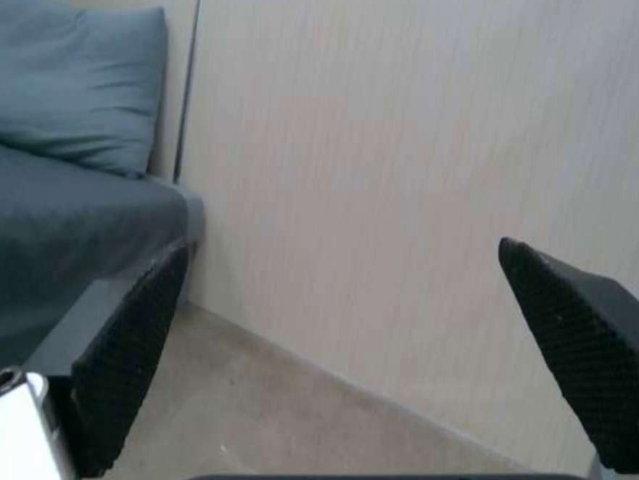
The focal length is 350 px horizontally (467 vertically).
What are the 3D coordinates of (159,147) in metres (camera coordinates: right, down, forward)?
(-0.553, -0.239, 1.217)

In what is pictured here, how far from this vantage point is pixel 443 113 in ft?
3.00

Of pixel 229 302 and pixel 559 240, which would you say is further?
pixel 229 302

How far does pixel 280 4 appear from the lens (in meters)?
1.02

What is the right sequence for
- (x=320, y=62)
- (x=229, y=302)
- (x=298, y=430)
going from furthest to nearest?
(x=229, y=302) → (x=320, y=62) → (x=298, y=430)

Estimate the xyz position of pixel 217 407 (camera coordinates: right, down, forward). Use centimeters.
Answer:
(-24.6, 30.3, 84.4)

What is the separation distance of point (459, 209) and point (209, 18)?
34.07 inches

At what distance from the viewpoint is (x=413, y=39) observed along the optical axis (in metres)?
0.92

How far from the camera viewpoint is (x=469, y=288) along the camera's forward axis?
3.102 ft

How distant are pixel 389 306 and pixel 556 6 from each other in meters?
0.67

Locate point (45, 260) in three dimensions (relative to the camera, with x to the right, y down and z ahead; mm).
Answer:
(-514, 29, 651)

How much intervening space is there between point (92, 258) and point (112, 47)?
1.945 ft

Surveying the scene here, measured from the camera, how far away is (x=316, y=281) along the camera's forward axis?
1.09 meters

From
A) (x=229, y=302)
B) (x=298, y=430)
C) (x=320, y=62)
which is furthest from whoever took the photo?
(x=229, y=302)

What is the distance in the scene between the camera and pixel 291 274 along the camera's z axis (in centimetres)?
111.8

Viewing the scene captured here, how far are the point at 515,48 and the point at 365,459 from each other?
2.670 ft

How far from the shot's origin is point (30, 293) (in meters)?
0.64

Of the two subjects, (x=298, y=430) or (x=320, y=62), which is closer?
(x=298, y=430)

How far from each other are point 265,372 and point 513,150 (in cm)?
79.3

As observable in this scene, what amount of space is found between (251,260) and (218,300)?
178 millimetres

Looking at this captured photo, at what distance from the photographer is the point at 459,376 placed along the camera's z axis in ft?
3.23

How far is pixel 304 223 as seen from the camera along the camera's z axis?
108.2 centimetres
